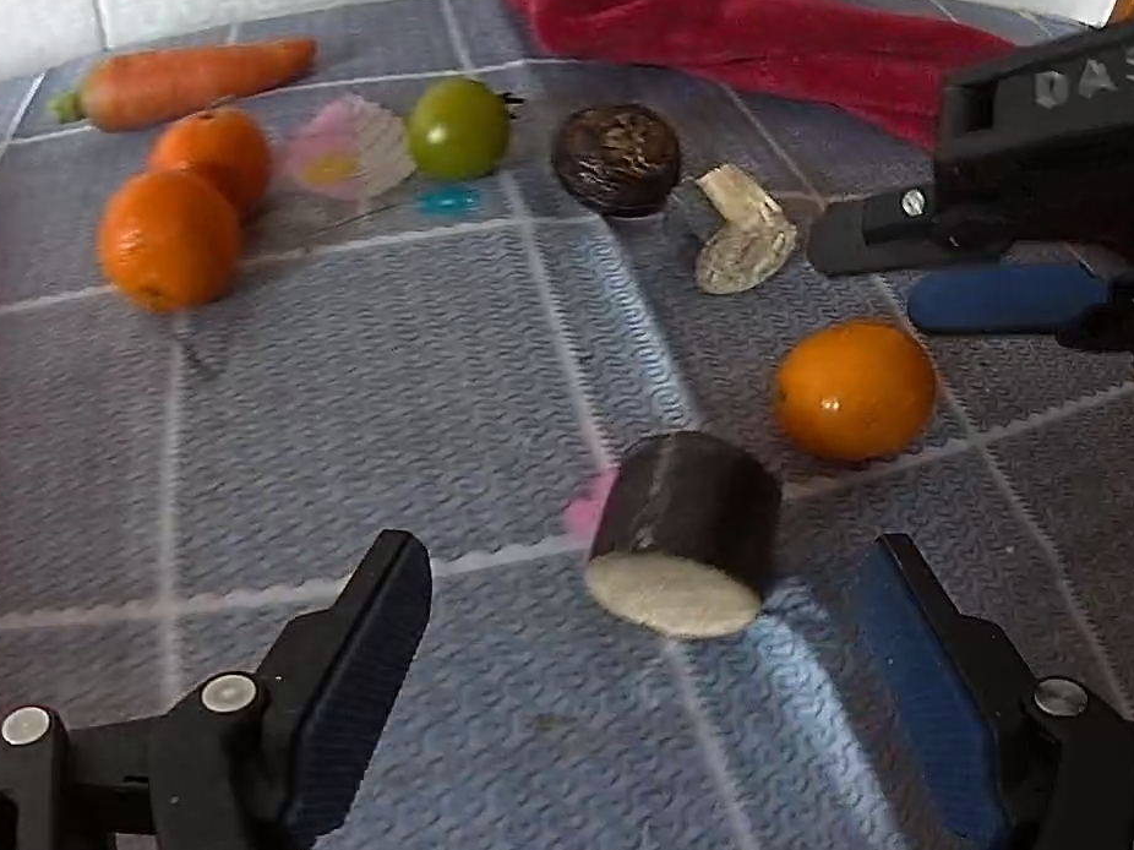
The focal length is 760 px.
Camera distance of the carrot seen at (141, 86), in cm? About 22.3 cm from the camera.
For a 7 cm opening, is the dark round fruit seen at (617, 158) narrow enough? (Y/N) Y
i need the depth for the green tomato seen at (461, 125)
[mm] Close to 221 mm.
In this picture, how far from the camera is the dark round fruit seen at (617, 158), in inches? The depth is 8.8 in.
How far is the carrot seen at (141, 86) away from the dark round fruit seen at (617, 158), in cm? Around 18.3 cm.
